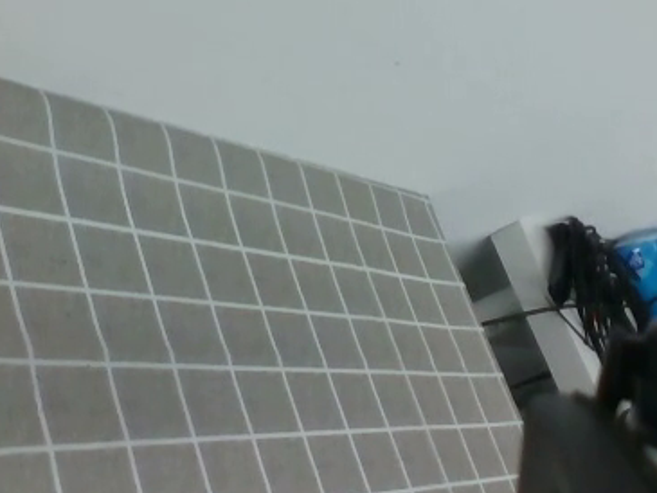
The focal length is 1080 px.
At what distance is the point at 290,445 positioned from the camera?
641 mm

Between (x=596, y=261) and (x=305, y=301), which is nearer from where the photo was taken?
(x=305, y=301)

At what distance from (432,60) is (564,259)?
16.07 inches

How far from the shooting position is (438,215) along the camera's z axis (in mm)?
977

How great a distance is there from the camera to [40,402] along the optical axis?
0.490 metres

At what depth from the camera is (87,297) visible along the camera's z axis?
54.9 centimetres

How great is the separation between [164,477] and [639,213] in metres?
0.719

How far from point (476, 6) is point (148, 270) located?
0.838 feet

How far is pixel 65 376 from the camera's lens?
511mm

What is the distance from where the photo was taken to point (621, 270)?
3.520 feet

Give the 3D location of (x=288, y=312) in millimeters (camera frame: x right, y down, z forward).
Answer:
(-26, 43, 707)

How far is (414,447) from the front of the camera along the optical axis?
766 mm

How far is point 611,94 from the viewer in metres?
0.842

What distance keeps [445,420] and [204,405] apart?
0.934 ft

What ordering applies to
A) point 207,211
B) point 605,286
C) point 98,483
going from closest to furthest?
1. point 98,483
2. point 207,211
3. point 605,286

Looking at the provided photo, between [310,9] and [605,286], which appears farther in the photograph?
[605,286]

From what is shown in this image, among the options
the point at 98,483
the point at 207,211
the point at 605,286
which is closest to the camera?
the point at 98,483

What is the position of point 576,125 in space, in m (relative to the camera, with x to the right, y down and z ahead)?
(0.194, -0.096, 0.876)

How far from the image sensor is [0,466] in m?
0.455

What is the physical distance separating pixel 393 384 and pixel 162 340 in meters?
0.244

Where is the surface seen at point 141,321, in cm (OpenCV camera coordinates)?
(-10.0, 4.0, 57.6)

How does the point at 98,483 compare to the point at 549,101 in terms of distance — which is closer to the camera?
the point at 98,483

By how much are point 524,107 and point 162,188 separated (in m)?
0.302
